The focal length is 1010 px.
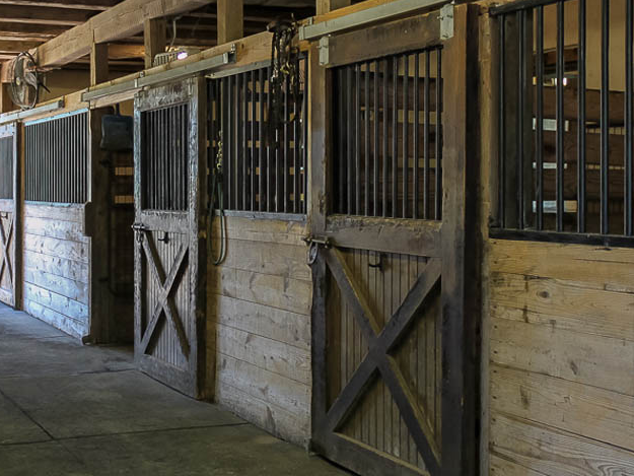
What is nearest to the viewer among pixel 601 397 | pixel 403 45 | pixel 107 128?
pixel 601 397

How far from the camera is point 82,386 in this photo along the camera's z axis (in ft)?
18.6

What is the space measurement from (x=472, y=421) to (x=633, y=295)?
0.79 m

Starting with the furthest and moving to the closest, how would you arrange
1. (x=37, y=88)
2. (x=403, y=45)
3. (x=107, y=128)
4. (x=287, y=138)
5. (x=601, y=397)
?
(x=37, y=88)
(x=107, y=128)
(x=287, y=138)
(x=403, y=45)
(x=601, y=397)

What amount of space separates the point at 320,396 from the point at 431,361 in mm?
781

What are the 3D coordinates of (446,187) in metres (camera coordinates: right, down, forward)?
(0.43, -0.17, 3.44)

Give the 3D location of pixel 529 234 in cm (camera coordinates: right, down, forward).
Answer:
(65, -1, 317)

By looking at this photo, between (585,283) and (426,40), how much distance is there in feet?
3.53

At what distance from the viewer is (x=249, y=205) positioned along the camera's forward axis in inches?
196

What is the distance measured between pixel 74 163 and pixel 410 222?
4.63 metres

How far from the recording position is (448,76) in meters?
3.43

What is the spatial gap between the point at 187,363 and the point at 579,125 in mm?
3041

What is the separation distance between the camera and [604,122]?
297cm

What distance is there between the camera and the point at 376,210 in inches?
156

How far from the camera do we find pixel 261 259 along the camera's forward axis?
4.82 meters

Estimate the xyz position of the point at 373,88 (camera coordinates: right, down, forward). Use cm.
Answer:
(22, -58, 400)

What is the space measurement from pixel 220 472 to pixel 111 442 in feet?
2.23

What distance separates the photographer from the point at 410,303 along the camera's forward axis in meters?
3.65

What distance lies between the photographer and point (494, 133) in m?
3.32

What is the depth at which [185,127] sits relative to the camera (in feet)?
18.5

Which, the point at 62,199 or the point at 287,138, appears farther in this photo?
the point at 62,199

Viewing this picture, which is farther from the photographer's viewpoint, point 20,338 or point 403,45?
point 20,338

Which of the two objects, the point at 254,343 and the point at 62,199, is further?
the point at 62,199
